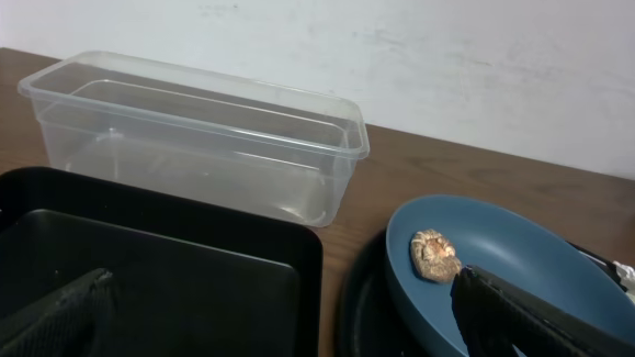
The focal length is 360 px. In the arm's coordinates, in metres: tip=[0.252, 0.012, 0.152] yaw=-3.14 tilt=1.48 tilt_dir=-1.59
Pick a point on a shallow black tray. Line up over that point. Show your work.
Shallow black tray: pixel (214, 267)
Where the gripper would land: below the image
Offset right in the image ~ -0.028 m
Offset up in the image ~ 0.144 m
Image right, in the arm's axes = (cos(yaw), sin(yaw)) = (cos(-3.14), sin(-3.14)) = (-1.000, -0.002)
Image up, in the arm's axes = (-sin(yaw), cos(yaw)) = (0.002, -1.000)
Move = offset right * image right + offset up * image up = -0.028 * (-1.000, -0.002) + 0.144 * (0.002, -1.000) = (0.028, -0.144) m
Goal = tip + move = (0.252, 0.012) + (0.028, -0.144) = (0.280, -0.132) m
Length of the move = sqrt(0.028**2 + (-0.144)**2) = 0.147 m
Already lined up (within 0.02 m)? 0.147 >= 0.02, so no
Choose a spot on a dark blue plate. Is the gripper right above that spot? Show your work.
Dark blue plate: pixel (501, 243)
Where the gripper would land: below the image
Offset right in the image ~ 0.248 m
Offset up in the image ~ 0.198 m
Image right, in the arm's axes = (cos(yaw), sin(yaw)) = (cos(-3.14), sin(-3.14)) = (-1.000, -0.002)
Image up, in the arm's axes = (-sin(yaw), cos(yaw)) = (0.002, -1.000)
Move = offset right * image right + offset up * image up = 0.248 * (-1.000, -0.002) + 0.198 * (0.002, -1.000) = (-0.248, -0.198) m
Goal = tip + move = (0.252, 0.012) + (-0.248, -0.198) = (0.004, -0.186) m
Length of the move = sqrt((-0.248)**2 + (-0.198)**2) = 0.317 m
Lined up (within 0.02 m)? 0.317 >= 0.02, so no
